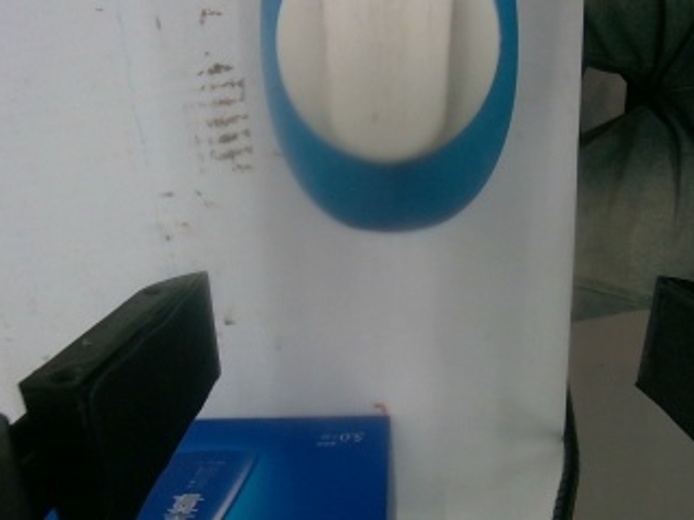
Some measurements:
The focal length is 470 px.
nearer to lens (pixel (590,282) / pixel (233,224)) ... pixel (233,224)
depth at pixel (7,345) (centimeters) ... 39.2
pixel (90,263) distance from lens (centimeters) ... 36.6
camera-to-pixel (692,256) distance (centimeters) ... 40.4
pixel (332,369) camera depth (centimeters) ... 36.8
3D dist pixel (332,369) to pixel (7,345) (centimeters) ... 26.0
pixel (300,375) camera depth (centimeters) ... 37.3
